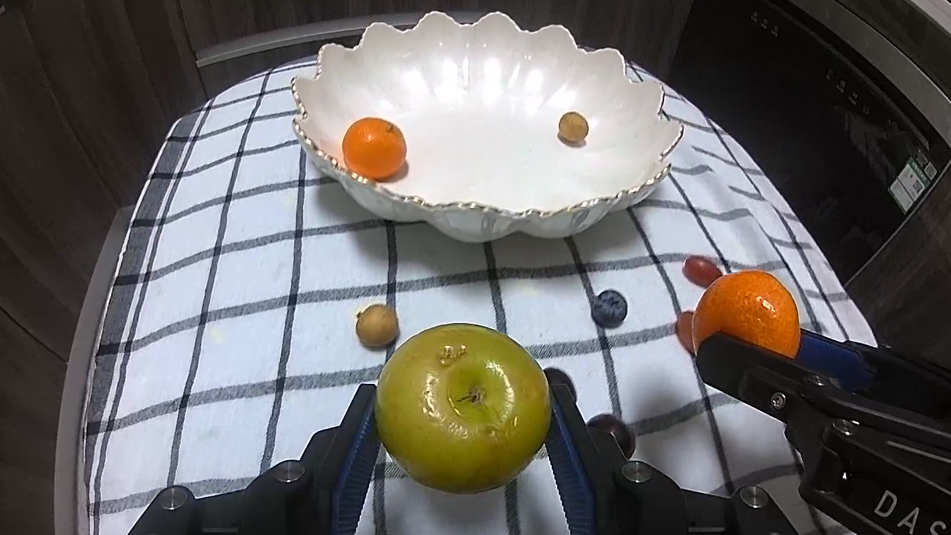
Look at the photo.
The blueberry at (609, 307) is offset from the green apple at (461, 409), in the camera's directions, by 86 mm right, 18 mm up and 135 mm forward.
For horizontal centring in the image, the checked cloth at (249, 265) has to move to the right.
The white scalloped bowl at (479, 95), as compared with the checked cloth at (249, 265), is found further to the right in the image.
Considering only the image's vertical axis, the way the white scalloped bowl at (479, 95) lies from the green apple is up.
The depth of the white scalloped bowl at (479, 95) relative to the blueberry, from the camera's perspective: farther.
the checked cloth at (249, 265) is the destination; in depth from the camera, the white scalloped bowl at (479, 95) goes closer
